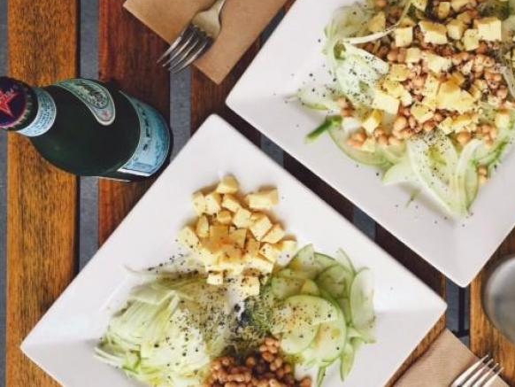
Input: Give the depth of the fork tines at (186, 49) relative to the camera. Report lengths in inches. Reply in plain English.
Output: The fork tines at (186, 49) sits 26.3 in from the camera.
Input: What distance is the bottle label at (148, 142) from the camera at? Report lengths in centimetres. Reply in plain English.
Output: The depth of the bottle label at (148, 142) is 64.7 cm.
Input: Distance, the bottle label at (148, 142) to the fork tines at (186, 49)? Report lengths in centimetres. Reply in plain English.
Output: From the bottle label at (148, 142) to the fork tines at (186, 49) it is 7.2 cm.
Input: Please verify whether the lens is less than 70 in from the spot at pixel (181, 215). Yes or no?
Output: Yes
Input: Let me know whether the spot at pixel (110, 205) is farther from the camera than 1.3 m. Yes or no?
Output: No
